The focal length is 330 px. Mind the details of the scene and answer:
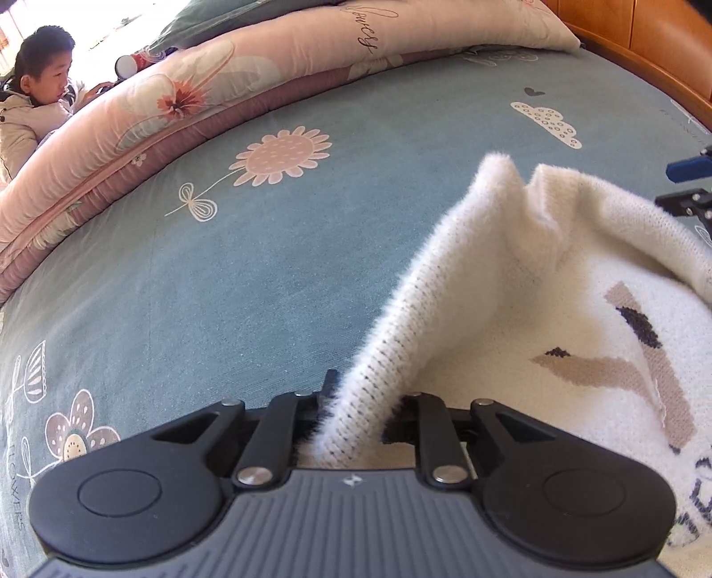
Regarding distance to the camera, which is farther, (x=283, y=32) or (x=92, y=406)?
(x=283, y=32)

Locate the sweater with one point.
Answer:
(556, 320)

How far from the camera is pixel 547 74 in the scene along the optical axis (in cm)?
46.3

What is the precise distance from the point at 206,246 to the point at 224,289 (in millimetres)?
79

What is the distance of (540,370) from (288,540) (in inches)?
7.73

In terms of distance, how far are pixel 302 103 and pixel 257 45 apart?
0.465 ft

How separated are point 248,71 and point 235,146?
0.131 meters

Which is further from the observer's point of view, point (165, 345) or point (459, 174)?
point (459, 174)

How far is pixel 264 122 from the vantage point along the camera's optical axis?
503 millimetres

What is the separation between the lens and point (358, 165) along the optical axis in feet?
1.249

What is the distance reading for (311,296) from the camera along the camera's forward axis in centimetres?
29.3

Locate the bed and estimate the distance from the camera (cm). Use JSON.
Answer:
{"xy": [267, 267], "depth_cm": 32.1}

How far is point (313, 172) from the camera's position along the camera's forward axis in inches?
15.39

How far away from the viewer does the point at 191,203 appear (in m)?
0.418

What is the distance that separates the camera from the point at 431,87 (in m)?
0.469

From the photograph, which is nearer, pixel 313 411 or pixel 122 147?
pixel 313 411

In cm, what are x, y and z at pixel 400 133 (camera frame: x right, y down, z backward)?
(6.2, -22.4, -40.4)

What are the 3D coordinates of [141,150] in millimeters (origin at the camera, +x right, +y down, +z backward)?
(-382, -269, -463)

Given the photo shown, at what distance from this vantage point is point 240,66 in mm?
413
